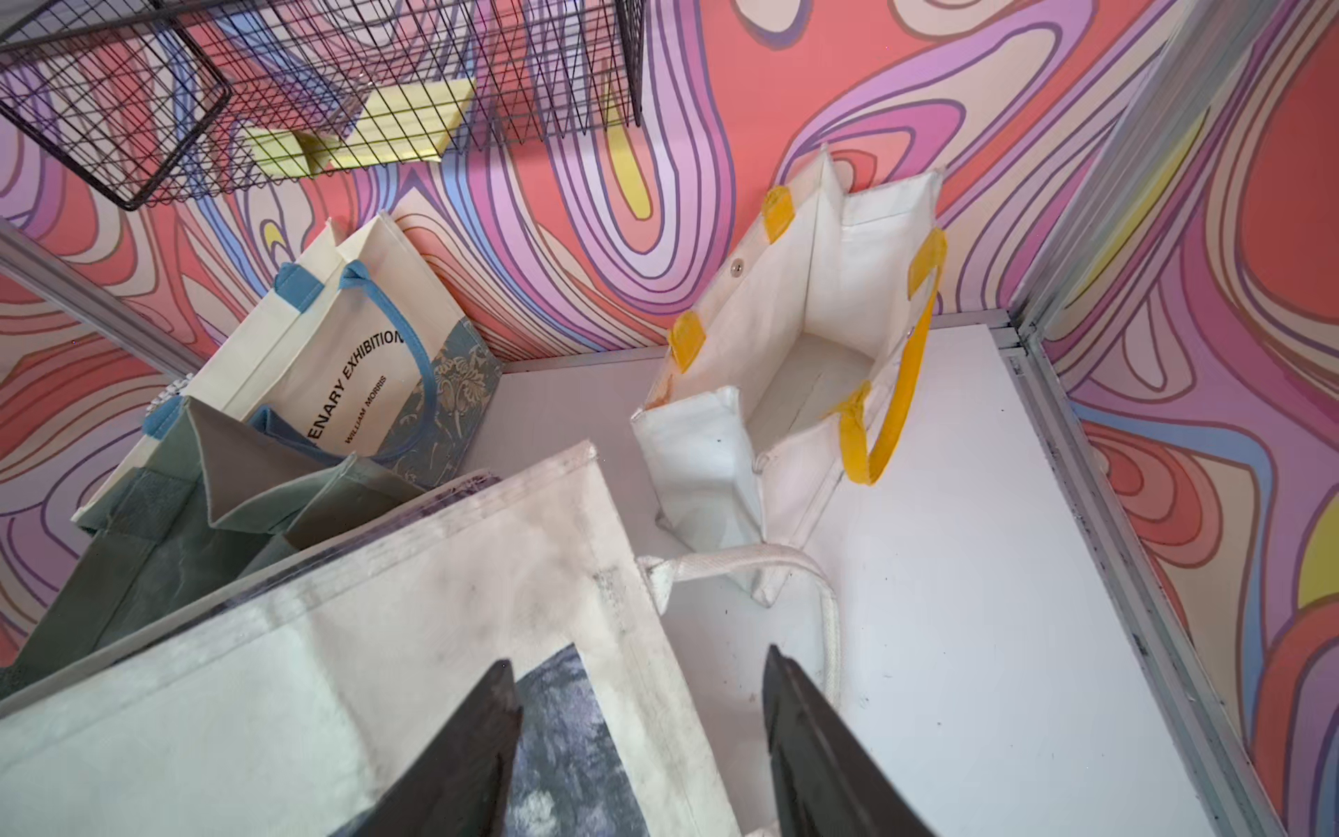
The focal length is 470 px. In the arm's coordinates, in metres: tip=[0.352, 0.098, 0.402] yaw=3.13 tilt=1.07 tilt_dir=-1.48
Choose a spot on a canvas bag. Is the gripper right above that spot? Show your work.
Canvas bag: at (360, 635)
Spot straight below the gripper: (726, 743)
Gap right in the picture: about -0.122 m
Gap up in the picture: about 0.024 m
Picture right, in the arm's axes = (cos(yaw), sin(yaw)) = (cos(3.13), sin(3.13)) = (-1.000, 0.012)
Picture up, in the arm's axes = (-sin(yaw), cos(yaw)) = (-0.012, -1.000)
Move = gap right * picture right + gap up * picture up = -0.122 * (-1.000, 0.012) + 0.024 * (-0.012, -1.000) = (0.122, -0.025) m
New position = tip + move = (0.352, 0.098) + (0.122, -0.025) = (0.474, 0.073) m
Length of the move = sqrt(0.122^2 + (-0.025)^2) = 0.125 m
Lined up (within 0.02 m)? 0.125 >= 0.02, so no
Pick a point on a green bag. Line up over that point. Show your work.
Green bag: at (230, 501)
Spot straight below the gripper: (726, 743)
Gap right in the picture: about -0.295 m
Gap up in the picture: about 0.115 m
Picture right, in the arm's axes = (cos(yaw), sin(yaw)) = (cos(3.13), sin(3.13)) = (-1.000, 0.012)
Picture up, in the arm's axes = (-sin(yaw), cos(yaw)) = (-0.012, -1.000)
Move = gap right * picture right + gap up * picture up = -0.295 * (-1.000, 0.012) + 0.115 * (-0.012, -1.000) = (0.294, -0.119) m
New position = tip + move = (0.352, 0.098) + (0.294, -0.119) = (0.646, -0.021) m
Length of the move = sqrt(0.294^2 + (-0.119)^2) = 0.317 m
Lined up already (within 0.02 m)? 0.317 >= 0.02, so no
